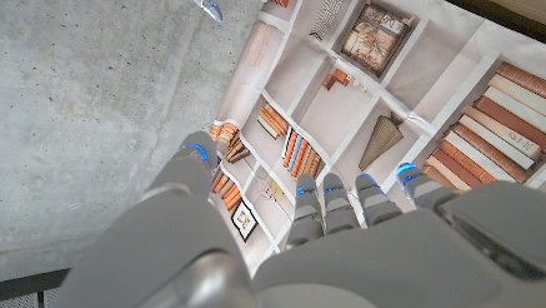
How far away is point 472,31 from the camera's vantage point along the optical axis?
499mm

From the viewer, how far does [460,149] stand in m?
0.510

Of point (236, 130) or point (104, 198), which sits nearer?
point (236, 130)

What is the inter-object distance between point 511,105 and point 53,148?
1.218m

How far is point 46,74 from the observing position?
0.789m

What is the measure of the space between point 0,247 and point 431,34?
4.945 ft

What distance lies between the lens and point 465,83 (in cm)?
50.9

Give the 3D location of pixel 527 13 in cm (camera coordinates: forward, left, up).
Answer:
(44.9, -40.5, 20.5)

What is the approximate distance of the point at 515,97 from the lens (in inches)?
18.06

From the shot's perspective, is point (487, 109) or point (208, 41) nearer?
point (487, 109)

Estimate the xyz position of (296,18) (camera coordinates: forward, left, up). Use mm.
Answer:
(818, -70, 363)

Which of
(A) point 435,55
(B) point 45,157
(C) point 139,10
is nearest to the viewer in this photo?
(A) point 435,55

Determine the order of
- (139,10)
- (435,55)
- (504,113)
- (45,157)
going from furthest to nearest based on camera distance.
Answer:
(45,157)
(139,10)
(435,55)
(504,113)

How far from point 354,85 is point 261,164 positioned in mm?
355

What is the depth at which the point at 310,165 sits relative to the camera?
0.765 meters

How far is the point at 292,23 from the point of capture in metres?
0.821

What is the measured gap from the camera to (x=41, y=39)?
738 millimetres

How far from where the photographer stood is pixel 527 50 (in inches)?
17.74

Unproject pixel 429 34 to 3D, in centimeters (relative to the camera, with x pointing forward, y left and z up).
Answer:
(56.2, -31.2, 21.9)

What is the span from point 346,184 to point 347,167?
4.0cm

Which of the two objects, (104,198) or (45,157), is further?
(104,198)

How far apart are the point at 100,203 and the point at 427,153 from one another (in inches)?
48.19

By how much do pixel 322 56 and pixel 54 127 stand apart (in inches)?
33.83
